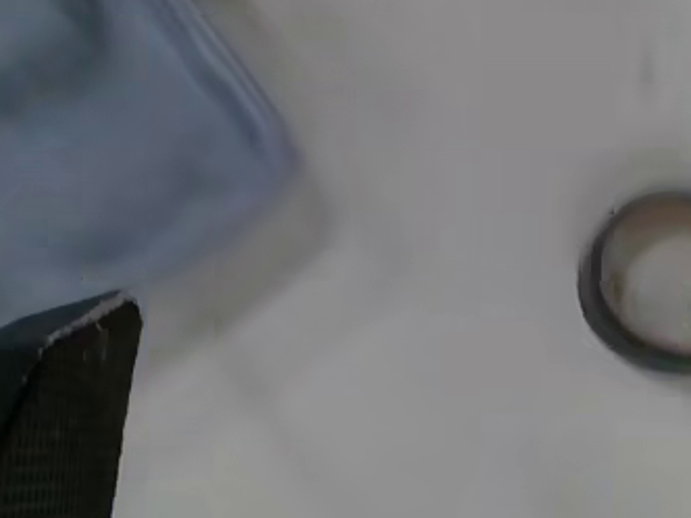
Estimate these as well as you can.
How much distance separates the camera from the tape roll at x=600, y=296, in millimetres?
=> 200mm
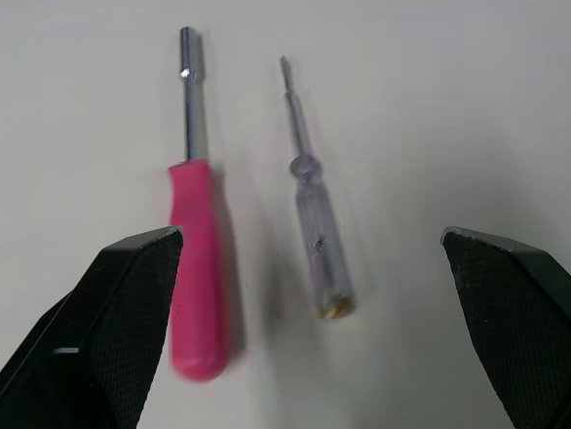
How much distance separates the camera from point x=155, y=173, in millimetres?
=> 181mm
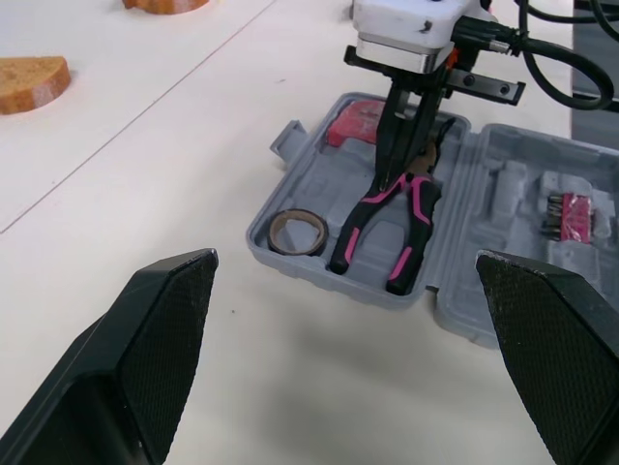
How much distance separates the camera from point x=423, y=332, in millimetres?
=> 229mm
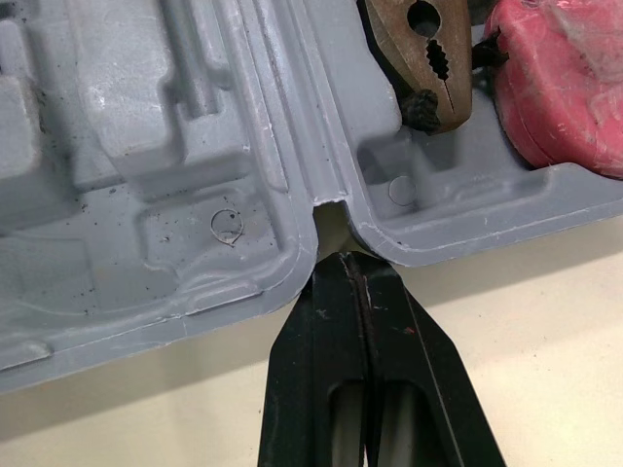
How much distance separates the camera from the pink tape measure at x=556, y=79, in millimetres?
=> 94mm
